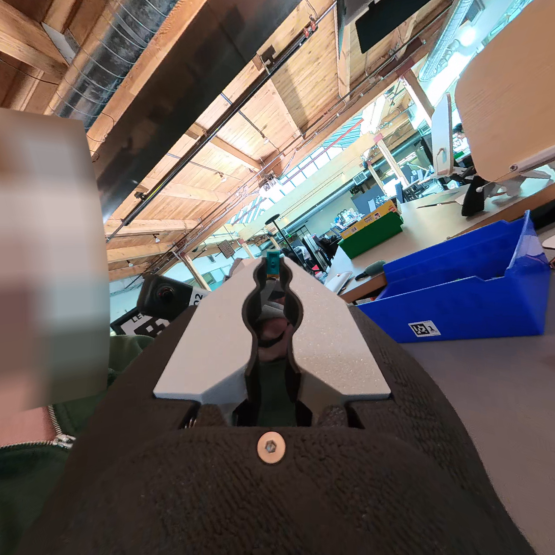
Estimate the distance from the camera to the point at (477, 398).
0.279 m.
Is the point at (298, 103) or the point at (536, 398) the nearer one?
The point at (536, 398).
The point at (514, 358) is how far from the camera?
0.297 m.
Can you measure the point at (298, 103) to the point at (514, 358)?
5.860 m.
Find the difference in distance from the camera, the point at (374, 228) versus the point at (439, 336).
0.720 m.
